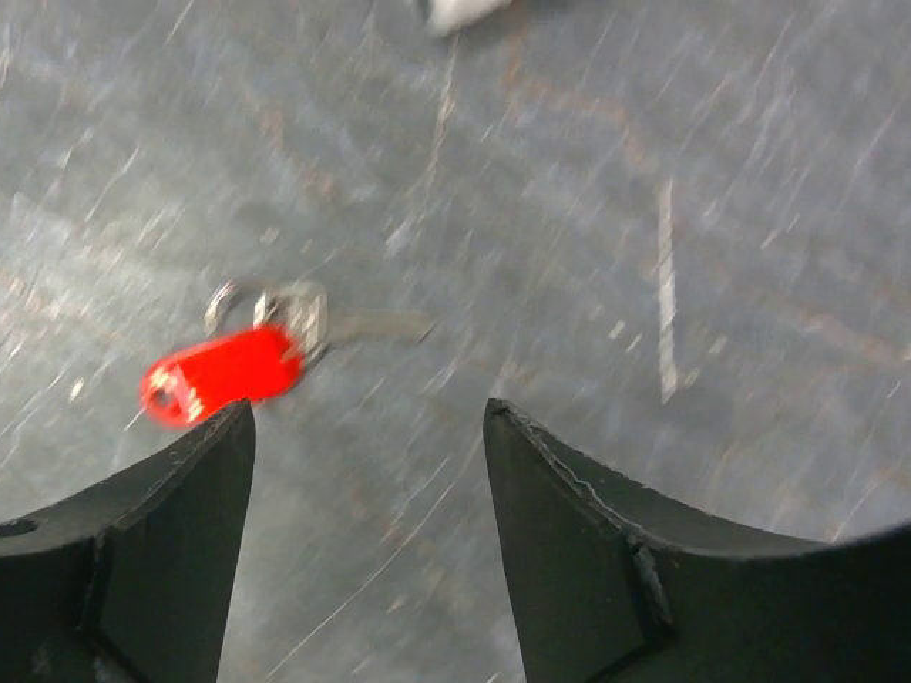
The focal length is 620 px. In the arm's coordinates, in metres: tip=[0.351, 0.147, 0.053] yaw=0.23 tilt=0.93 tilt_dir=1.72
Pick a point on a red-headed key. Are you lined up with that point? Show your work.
Red-headed key: at (242, 366)
Spot straight below the gripper: (357, 402)
Gap right in the picture ≈ -0.035 m
Gap up in the picture ≈ 0.011 m
Picture right, in the arm's axes = (cos(yaw), sin(yaw)) = (cos(0.23), sin(0.23)) = (0.974, 0.228)
Picture up, in the arm's axes = (-sin(yaw), cos(yaw)) = (-0.228, 0.974)
Move = gap right × picture right + gap up × picture up = -0.035 × (0.974, 0.228) + 0.011 × (-0.228, 0.974) = (-0.037, 0.003) m
New position = tip + move = (0.351, 0.147) + (-0.037, 0.003) = (0.314, 0.150) m
Length of the move = √((-0.037)² + 0.003²) = 0.037 m
Lined up (within 0.02 m)? 0.037 ≥ 0.02, so no
